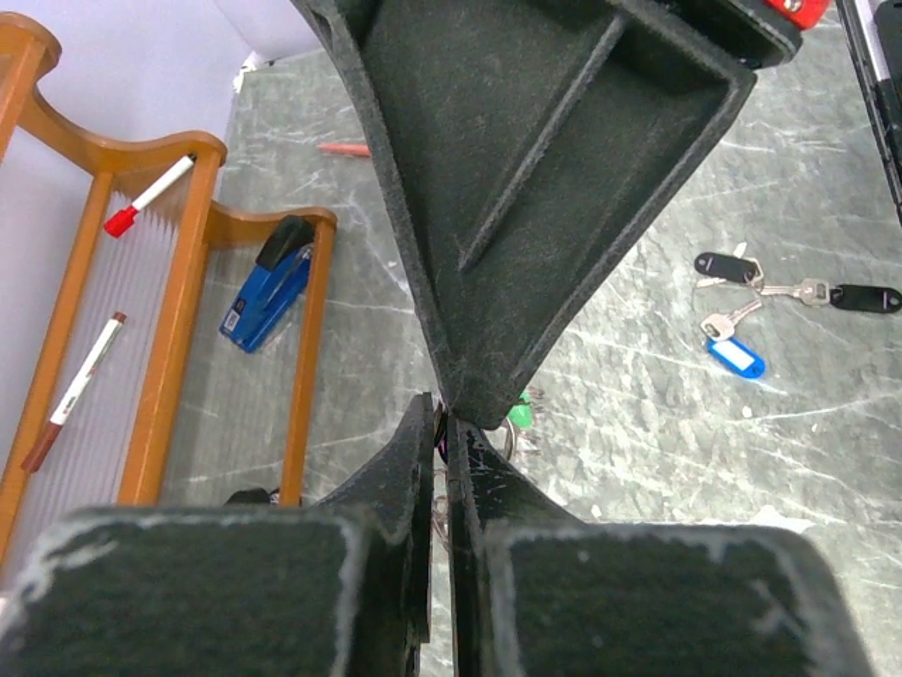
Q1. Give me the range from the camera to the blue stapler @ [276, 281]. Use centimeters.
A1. 58.3 centimeters

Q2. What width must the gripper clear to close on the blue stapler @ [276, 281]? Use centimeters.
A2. 5.3 centimeters

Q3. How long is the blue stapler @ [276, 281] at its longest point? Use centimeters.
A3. 15.1 centimeters

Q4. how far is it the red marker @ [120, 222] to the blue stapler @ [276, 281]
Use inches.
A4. 6.0 inches

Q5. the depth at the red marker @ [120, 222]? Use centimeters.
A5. 49.4 centimeters

